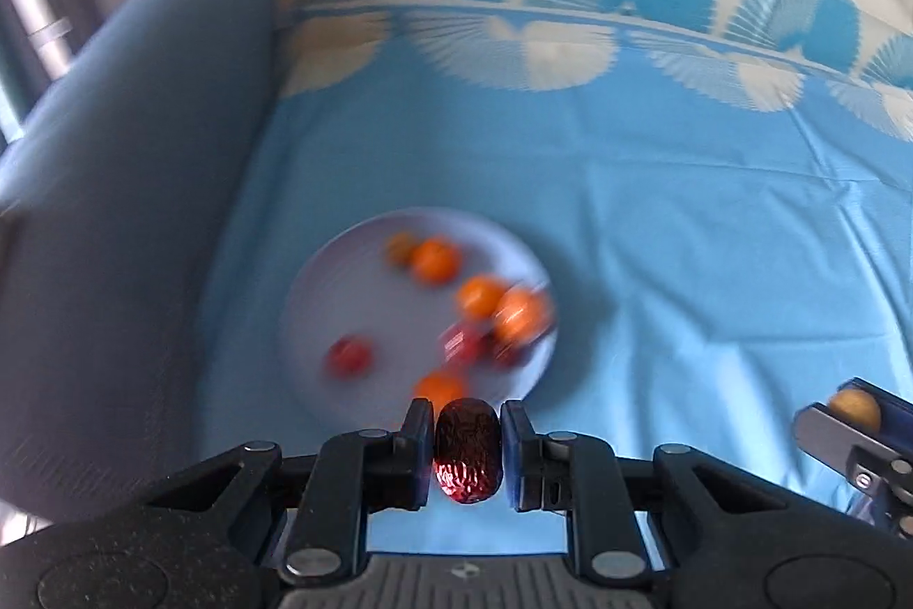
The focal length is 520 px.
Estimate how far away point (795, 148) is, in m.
0.52
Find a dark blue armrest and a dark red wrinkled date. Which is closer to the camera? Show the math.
Dark blue armrest: pixel (118, 186), depth ≈ 30.3 cm
Dark red wrinkled date: pixel (467, 432), depth ≈ 13.3 cm
Compare the depths: 13.3 < 30.3
Closer: dark red wrinkled date
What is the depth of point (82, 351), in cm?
24.7
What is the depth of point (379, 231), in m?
0.42
